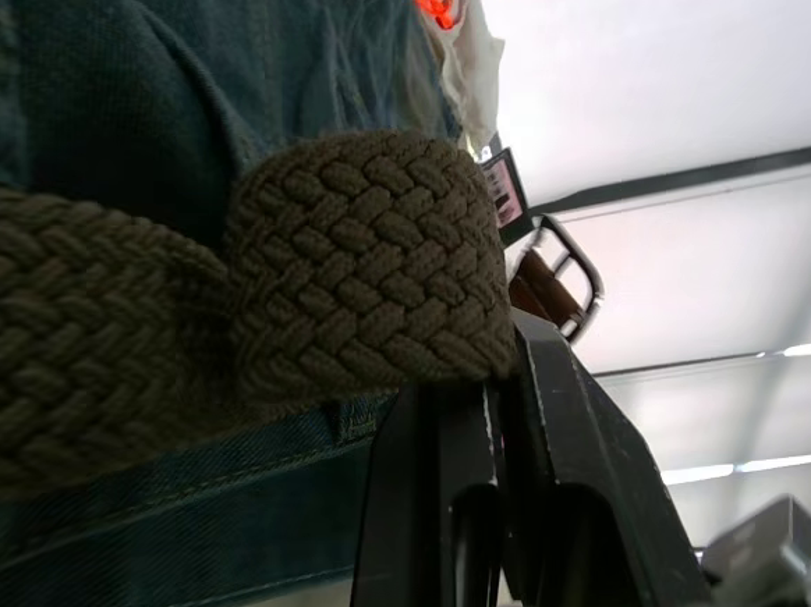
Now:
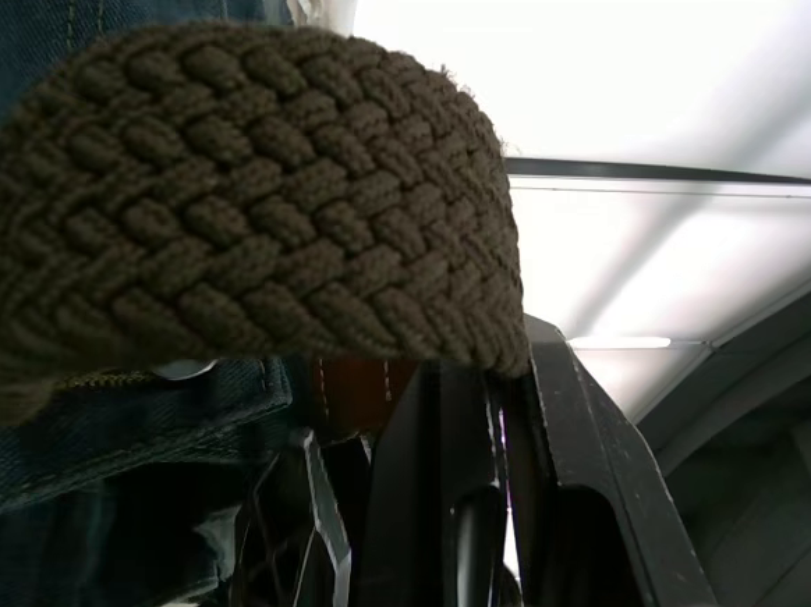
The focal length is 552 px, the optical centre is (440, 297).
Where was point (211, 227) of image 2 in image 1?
on the gripper
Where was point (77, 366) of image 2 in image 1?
on the gripper
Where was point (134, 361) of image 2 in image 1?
on the gripper
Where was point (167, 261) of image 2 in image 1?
on the gripper
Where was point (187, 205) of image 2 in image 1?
on the gripper
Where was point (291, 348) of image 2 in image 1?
on the gripper
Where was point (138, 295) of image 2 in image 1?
on the gripper
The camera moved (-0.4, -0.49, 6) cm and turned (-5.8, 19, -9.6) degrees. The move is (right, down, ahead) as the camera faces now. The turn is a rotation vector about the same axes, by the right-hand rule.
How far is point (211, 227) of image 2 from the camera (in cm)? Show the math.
In image 1: it moves with the camera, so can't triangulate
Depth ≈ 5.8 cm
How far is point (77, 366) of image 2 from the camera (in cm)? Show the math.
In image 1: it moves with the camera, so can't triangulate
Depth ≈ 6.2 cm
